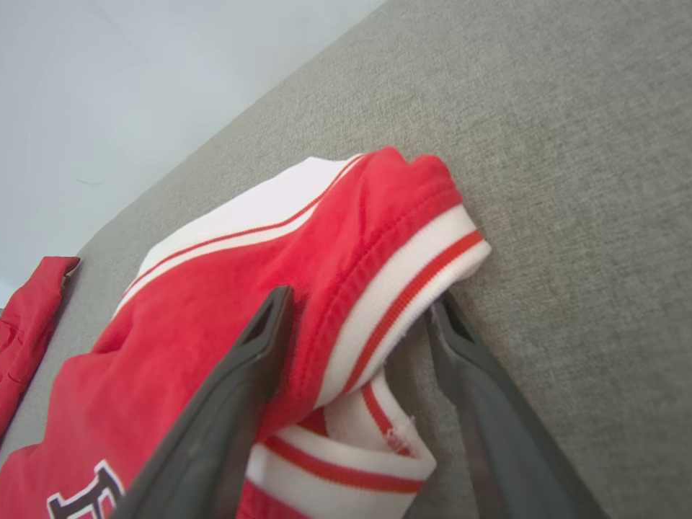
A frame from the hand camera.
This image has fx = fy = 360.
line length the surface at (417, 124) to the surface at (265, 465) ... 0.139 m.
Distance (the surface at (652, 425), the surface at (368, 54)) ... 0.226 m.
depth to the surface at (417, 124) ... 0.154 m.
line length the surface at (100, 322) to the surface at (605, 154) ... 0.334 m.
the surface at (100, 322) distance from lens ... 0.282 m.
